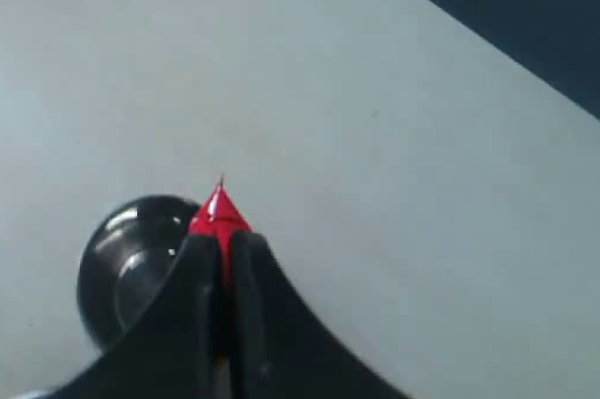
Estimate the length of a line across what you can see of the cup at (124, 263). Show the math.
Physical size ~ 6.0 cm
Edge pixels: (89, 334), (159, 195)
Size in pixels = sqrt((159 - 89)**2 + (334 - 195)**2) = 156 px
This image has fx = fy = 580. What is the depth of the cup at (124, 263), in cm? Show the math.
Depth = focal length * physical size / size in pixels = 580 * 6.0 / 156 = 22.3 cm
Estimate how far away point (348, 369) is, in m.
0.070
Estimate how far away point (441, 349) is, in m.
0.303
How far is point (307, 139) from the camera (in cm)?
34.6
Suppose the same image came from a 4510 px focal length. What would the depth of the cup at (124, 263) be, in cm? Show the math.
Depth = focal length * physical size / size in pixels = 4510 * 6.0 / 156 = 173.5 cm
